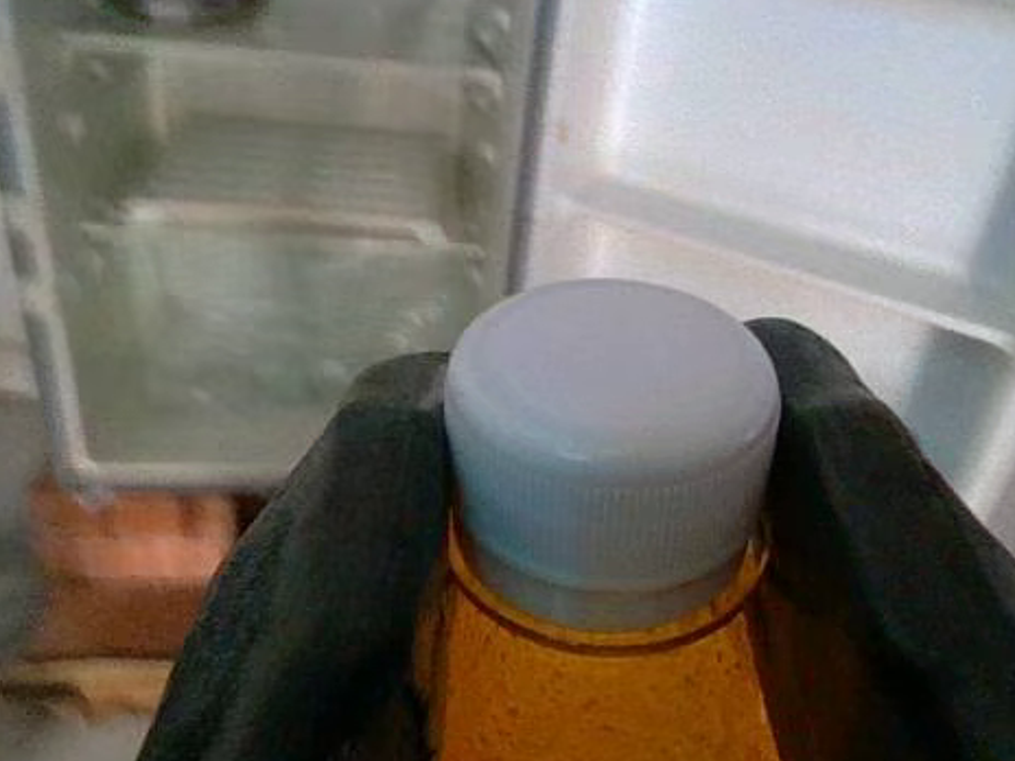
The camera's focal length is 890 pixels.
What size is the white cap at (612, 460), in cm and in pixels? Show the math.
True size ≈ 3.2 cm
Opposite edges: (612, 281), (612, 628)
Size in pixels = 628 - 281 = 347 px
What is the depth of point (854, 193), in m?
0.59
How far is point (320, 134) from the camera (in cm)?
102.6
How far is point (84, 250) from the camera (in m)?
0.82
